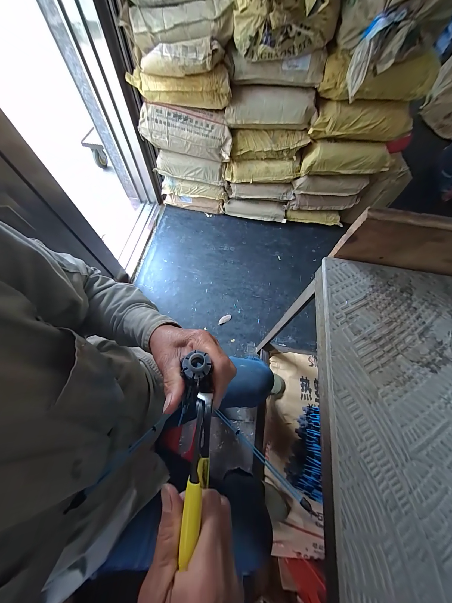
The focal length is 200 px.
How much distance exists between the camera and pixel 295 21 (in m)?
0.655

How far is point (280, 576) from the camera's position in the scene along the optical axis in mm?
624

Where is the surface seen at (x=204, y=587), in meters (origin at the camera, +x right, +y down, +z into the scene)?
(-0.014, 0.180, 0.125)

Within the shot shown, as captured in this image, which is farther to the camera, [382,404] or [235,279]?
[235,279]

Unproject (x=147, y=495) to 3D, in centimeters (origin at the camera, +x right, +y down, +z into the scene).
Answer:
(-13.6, 33.5, 34.4)

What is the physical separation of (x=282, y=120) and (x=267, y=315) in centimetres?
91.8

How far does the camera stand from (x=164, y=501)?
0.516ft

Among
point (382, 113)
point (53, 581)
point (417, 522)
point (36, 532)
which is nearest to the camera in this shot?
point (36, 532)

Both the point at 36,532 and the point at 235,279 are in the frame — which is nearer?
the point at 36,532

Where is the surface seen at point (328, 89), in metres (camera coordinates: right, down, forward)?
(0.418, -0.863, 0.808)

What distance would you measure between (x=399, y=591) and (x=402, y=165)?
1.500 metres

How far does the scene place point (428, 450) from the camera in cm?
24.7

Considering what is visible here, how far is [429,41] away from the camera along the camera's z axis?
68.4 centimetres

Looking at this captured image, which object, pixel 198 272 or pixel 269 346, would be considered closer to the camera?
pixel 269 346

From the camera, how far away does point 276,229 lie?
1.350m

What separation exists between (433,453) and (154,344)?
1.212ft

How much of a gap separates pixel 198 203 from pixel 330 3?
36.17 inches

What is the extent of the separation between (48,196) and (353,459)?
1.068 metres

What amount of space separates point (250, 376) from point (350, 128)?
3.747 feet

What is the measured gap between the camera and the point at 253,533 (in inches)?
15.27

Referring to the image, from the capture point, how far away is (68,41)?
0.780m

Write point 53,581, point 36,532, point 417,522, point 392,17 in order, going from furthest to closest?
point 392,17 → point 53,581 → point 417,522 → point 36,532

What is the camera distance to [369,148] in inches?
37.32
